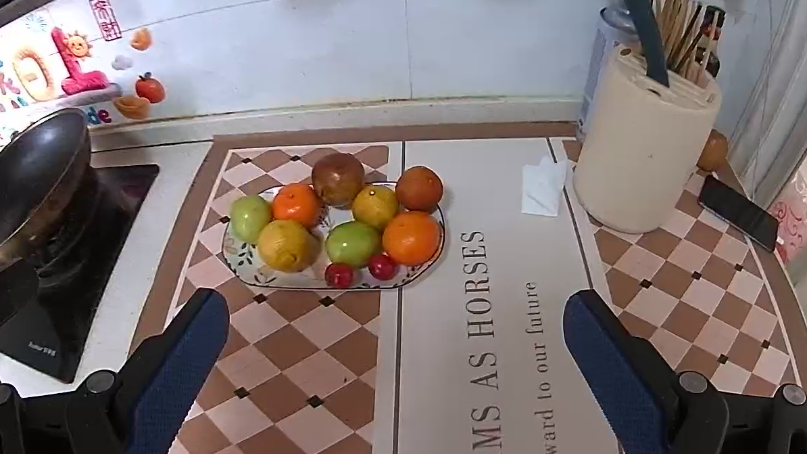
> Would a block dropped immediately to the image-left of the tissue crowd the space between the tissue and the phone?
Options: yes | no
no
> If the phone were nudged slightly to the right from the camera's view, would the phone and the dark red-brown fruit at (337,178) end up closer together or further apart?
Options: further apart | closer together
further apart
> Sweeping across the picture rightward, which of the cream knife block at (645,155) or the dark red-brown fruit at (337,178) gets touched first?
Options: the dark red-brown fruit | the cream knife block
the dark red-brown fruit
